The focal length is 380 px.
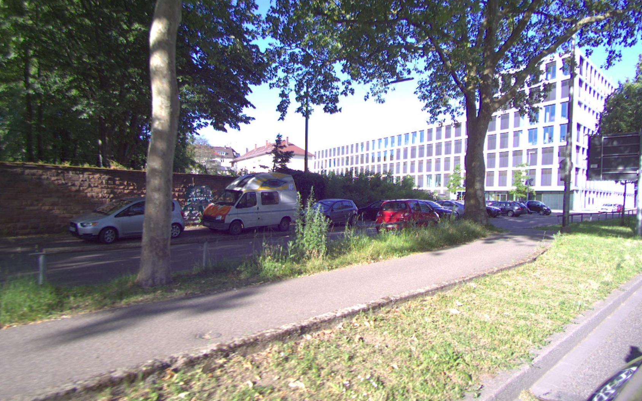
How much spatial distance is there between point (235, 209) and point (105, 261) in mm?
7370

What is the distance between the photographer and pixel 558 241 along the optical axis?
35.2ft

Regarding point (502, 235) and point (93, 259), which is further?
point (502, 235)

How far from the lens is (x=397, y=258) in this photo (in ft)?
26.8

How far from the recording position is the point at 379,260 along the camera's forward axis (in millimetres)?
8011

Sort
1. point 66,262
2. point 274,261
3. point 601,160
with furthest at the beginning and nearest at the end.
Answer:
point 601,160 → point 66,262 → point 274,261

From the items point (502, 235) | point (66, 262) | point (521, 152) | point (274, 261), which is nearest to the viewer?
point (274, 261)

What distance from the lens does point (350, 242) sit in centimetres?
868

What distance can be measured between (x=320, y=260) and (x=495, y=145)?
7588 cm

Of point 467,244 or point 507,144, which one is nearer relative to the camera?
point 467,244

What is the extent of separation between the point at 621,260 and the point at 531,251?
1553mm

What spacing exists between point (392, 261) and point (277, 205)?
10.2 m

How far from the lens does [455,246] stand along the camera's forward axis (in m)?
10.5

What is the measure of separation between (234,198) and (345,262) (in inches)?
380

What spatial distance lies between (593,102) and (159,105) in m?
79.2

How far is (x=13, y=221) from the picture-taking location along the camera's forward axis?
12.7m

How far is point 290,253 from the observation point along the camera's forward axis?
7.39 m

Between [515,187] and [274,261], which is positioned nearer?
[274,261]

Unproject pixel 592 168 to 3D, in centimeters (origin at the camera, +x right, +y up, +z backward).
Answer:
(1296, 148, -1894)

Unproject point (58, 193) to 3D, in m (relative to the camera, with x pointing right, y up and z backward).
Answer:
(-9.85, 0.26, -13.67)

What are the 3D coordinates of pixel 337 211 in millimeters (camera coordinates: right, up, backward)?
(846, -595, -20694)

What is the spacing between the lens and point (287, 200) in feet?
58.7

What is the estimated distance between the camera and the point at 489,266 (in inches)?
281
